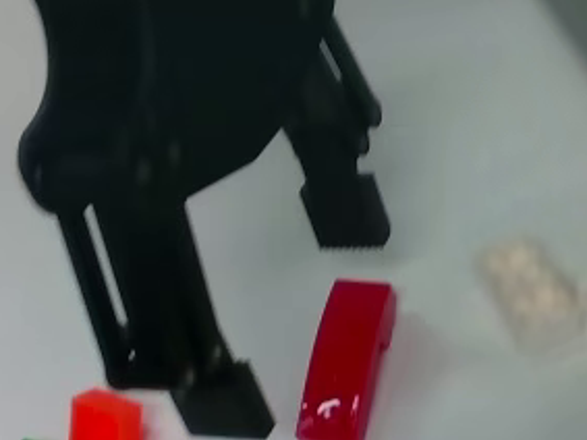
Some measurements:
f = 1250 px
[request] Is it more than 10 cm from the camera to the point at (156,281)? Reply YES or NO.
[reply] YES
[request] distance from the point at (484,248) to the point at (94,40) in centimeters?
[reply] 16.1 cm
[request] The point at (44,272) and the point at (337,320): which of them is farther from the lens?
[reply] the point at (44,272)
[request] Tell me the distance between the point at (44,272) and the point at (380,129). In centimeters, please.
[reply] 10.9 cm
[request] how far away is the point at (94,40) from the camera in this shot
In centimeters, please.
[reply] 21.1 cm
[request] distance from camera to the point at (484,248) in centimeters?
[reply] 34.2 cm
